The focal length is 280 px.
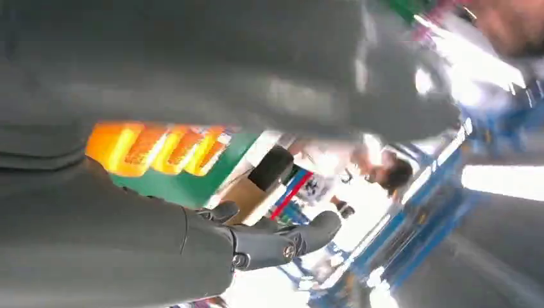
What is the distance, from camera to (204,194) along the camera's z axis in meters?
0.88
